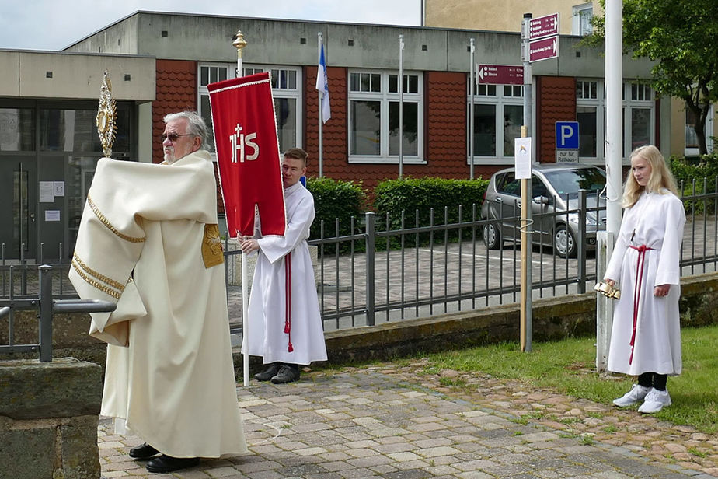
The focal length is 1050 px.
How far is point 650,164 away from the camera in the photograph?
23.6ft

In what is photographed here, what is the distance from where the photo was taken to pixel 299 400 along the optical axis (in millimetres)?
7660

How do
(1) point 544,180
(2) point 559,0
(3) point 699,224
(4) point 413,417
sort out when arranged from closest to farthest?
1. (4) point 413,417
2. (3) point 699,224
3. (1) point 544,180
4. (2) point 559,0

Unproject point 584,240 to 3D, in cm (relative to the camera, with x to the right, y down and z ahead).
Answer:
(227, 1, 1053)

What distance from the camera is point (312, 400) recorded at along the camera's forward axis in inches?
301

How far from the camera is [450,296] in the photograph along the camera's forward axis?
33.4 ft

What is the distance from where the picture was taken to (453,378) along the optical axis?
27.6 ft

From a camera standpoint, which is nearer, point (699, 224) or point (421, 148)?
point (699, 224)

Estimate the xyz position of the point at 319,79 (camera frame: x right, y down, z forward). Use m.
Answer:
(-0.89, -3.63, 23.88)

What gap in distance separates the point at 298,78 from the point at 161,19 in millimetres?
3698

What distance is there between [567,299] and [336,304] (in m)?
2.34

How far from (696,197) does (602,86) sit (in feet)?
64.7

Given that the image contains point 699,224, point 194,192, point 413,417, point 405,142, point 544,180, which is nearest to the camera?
point 194,192

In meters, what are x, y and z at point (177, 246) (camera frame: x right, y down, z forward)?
(-1.00, 0.04, 5.75)

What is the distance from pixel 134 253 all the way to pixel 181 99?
1998 centimetres

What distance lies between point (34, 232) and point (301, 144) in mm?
6993

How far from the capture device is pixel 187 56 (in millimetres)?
24906

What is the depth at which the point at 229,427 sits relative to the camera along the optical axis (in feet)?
19.2

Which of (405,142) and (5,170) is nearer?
(5,170)

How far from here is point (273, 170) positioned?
8047 millimetres

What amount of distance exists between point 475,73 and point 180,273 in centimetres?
2272

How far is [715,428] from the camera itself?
651 centimetres

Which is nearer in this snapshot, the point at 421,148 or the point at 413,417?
the point at 413,417
